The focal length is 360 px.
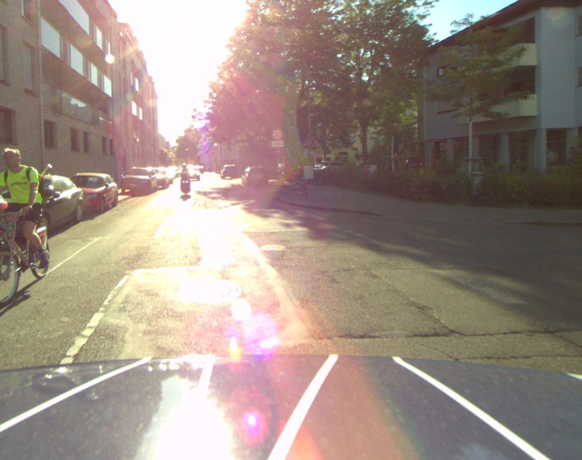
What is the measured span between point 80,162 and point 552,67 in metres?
26.5

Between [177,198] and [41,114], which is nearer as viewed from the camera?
[41,114]

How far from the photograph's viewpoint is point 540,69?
2220 cm

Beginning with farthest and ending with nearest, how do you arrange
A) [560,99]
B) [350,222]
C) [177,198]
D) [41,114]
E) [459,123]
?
[459,123], [560,99], [177,198], [41,114], [350,222]

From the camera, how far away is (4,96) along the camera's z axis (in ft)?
33.5

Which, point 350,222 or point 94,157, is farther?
point 94,157

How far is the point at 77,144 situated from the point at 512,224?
1898 cm

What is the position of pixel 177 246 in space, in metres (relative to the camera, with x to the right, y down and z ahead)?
(-2.46, 0.38, 7.45)

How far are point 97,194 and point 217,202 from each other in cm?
539

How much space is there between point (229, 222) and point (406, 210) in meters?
5.40

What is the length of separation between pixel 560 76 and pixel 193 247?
24.0 meters

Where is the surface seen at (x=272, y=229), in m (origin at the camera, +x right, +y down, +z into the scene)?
(-0.55, -0.02, 8.71)

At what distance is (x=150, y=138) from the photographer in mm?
45349

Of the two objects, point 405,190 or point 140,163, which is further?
point 140,163

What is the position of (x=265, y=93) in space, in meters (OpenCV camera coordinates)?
(-2.06, -10.04, 25.88)

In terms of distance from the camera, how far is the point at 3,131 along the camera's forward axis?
10911mm

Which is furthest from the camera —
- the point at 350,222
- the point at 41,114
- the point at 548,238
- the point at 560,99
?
the point at 560,99

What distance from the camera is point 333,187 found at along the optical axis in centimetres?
1940

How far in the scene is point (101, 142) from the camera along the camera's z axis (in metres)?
21.7

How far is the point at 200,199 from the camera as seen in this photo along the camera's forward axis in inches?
681

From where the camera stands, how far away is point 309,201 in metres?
14.2

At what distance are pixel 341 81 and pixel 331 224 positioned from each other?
19.2 m

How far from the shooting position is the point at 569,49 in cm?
2246
